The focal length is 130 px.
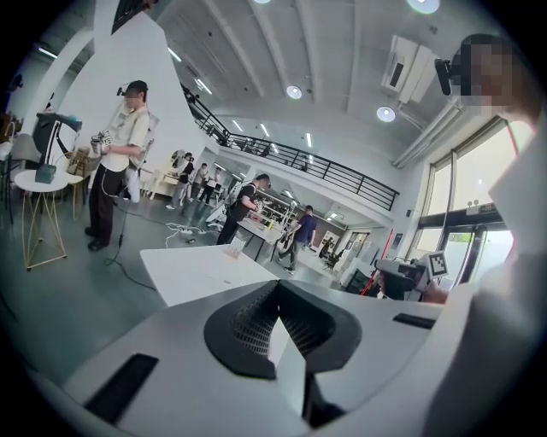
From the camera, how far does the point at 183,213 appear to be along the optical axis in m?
2.96

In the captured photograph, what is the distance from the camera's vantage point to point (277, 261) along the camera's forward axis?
344.7cm

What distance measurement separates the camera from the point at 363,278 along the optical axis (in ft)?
9.89

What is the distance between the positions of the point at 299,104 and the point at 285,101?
2.336ft

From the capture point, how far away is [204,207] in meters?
4.54

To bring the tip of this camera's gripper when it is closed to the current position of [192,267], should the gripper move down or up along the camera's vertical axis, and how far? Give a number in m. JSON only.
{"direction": "down", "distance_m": 0.196}

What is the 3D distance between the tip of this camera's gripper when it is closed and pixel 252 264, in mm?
881

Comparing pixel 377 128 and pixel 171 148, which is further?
pixel 377 128

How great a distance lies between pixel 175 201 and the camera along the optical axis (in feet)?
9.40

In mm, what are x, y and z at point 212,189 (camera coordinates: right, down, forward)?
(-2652, -1194, 5056)

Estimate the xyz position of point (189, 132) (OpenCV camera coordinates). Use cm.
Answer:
(-249.3, -245.9, 293.2)

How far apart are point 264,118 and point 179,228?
22.125 ft

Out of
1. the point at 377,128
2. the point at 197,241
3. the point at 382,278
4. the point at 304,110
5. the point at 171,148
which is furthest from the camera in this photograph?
the point at 304,110

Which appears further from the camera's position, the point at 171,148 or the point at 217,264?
the point at 171,148

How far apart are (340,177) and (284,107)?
14.020 feet

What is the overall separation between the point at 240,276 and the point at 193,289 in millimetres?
305

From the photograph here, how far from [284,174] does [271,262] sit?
302.8 centimetres

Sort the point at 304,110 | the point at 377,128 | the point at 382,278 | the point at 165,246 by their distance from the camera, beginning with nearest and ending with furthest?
the point at 382,278, the point at 165,246, the point at 377,128, the point at 304,110

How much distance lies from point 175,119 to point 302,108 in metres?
4.95

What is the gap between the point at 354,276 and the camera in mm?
3410

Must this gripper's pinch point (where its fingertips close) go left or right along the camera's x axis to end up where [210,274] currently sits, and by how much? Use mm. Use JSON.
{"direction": "left", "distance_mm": 334}

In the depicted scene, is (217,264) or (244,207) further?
(244,207)

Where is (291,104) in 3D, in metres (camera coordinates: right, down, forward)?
(0.735, -5.061, 4.663)

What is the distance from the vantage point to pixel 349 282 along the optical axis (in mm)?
3400

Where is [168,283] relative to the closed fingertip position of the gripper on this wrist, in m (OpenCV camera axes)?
(-0.419, 0.204, 0.271)

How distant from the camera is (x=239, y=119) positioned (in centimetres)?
665.3

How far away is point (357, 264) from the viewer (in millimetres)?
3570
